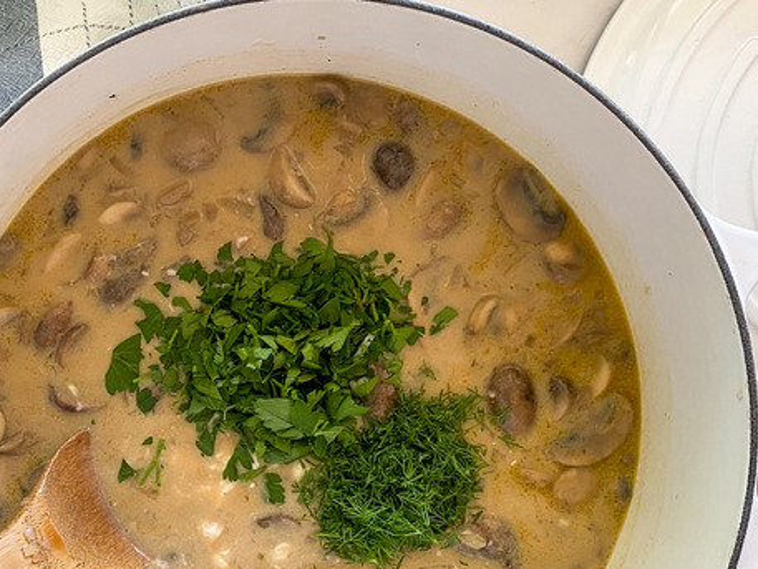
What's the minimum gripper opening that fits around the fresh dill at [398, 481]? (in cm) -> 4.5 cm
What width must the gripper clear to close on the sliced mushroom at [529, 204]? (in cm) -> 1.9 cm
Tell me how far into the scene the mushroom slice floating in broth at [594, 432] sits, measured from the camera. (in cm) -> 46.5 cm
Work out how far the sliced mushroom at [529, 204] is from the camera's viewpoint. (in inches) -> 18.1 in
